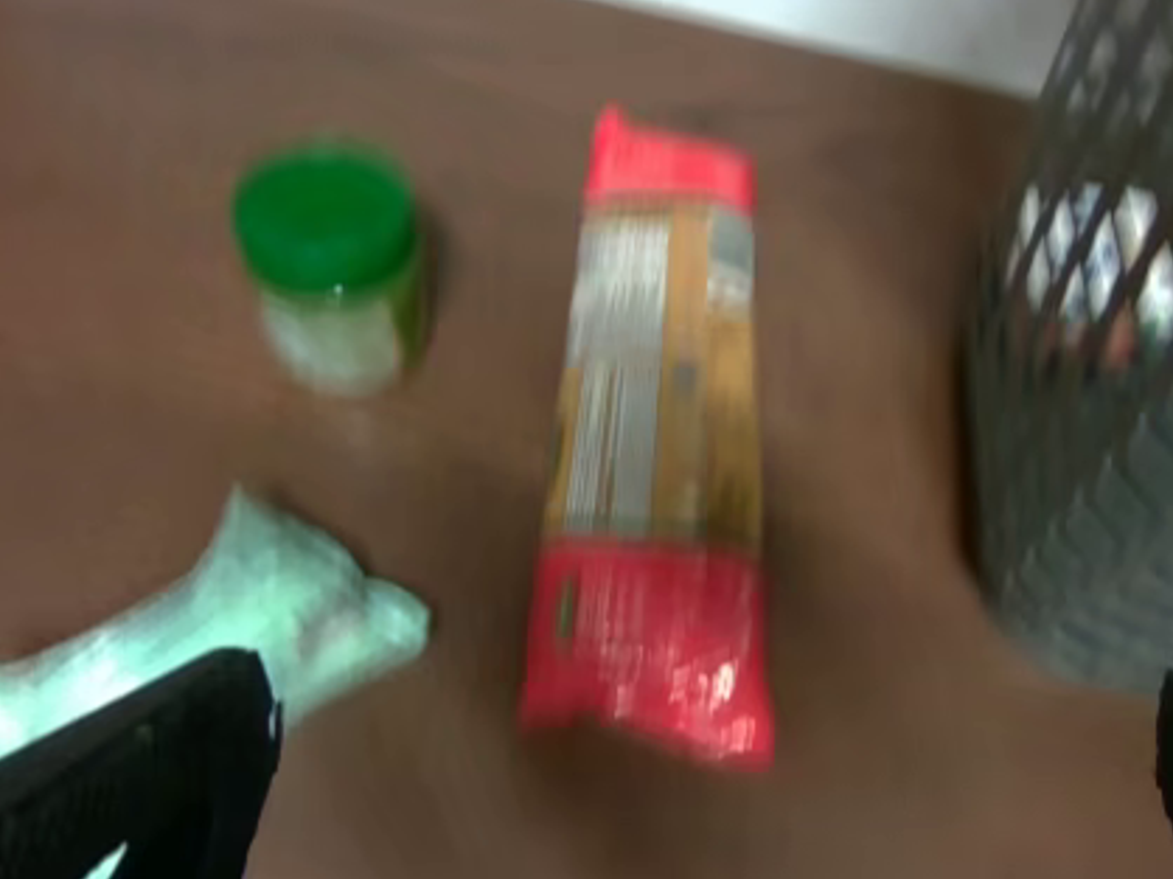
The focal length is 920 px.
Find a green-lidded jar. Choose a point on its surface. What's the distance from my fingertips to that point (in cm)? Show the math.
Where the fingertips would meet: at (704, 703), depth ≈ 9.5 cm
Green-lidded jar: at (324, 200), depth ≈ 34.8 cm
Ahead = object depth − fingertip depth = 34.8 − 9.5 = 25.3 cm
Right of the fingertips ≈ -14.9 cm
Down from the fingertips ≈ -10.3 cm
Straight-line distance = √(ahead² + right² + down²) = √(25.3² + (-14.9)² + (-10.3)²) = 31.1 cm
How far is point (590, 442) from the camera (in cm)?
37.1
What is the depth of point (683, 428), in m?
0.378
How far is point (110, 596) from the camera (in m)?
0.333
